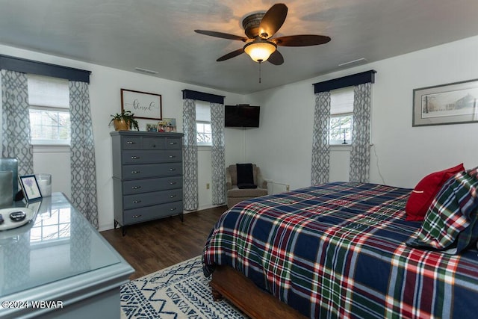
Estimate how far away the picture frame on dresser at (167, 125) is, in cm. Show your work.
Edges: (157, 125), (176, 125)
Actual size ≈ 33.0 cm
Size in the image = 176 − 157 = 19 px
Focal length ≈ 240 px
Distance from the camera = focal length × actual size / size in the image = 240 × 33.0 / 19 = 416.8 cm
